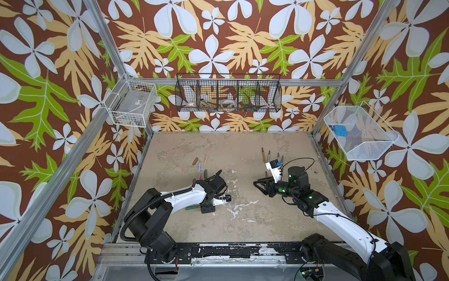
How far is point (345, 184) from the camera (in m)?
0.955
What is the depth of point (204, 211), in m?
0.784
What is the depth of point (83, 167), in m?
0.663
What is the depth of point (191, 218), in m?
0.861
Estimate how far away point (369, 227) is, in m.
0.794
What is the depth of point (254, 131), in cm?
126.7
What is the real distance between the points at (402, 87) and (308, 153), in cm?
56.7
